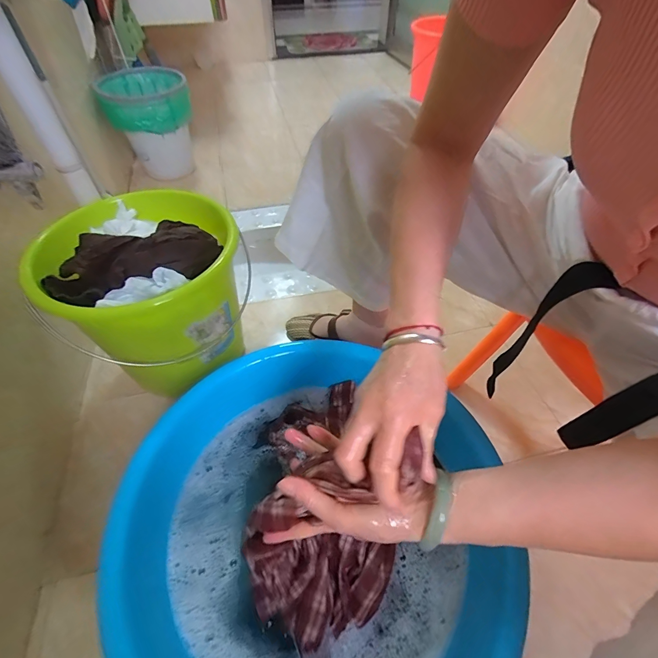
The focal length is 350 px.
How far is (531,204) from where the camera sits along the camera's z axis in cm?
41.2

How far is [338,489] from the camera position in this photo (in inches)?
11.50

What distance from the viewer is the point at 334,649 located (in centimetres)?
42.3

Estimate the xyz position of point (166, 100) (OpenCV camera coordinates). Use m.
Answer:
(-0.484, -0.681, 1.037)

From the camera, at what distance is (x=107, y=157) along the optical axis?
1.123 m

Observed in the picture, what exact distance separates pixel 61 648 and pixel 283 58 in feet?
8.224

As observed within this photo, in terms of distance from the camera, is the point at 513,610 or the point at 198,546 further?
the point at 198,546

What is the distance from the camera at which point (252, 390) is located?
59.3 centimetres

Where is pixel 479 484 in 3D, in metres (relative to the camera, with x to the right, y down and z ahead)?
(0.123, 0.128, 0.285)

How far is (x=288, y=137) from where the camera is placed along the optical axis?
1.565 meters

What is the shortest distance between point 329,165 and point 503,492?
0.435 metres

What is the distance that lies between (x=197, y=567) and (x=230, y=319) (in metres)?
0.374

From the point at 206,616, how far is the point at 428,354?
1.451 ft

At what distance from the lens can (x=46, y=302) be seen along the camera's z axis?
1.493 feet

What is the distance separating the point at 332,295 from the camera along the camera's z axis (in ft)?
3.001

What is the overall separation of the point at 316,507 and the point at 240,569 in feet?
0.865

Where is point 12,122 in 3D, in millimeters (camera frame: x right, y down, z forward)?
(-673, -440, 740)

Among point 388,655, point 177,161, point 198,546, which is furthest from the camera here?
point 177,161

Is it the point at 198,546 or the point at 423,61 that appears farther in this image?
the point at 423,61

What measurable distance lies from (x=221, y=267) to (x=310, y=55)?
2.248 meters

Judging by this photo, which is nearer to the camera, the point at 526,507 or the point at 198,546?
the point at 526,507

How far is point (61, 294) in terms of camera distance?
0.509 meters

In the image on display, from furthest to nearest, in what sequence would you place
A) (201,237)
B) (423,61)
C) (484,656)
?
1. (423,61)
2. (201,237)
3. (484,656)
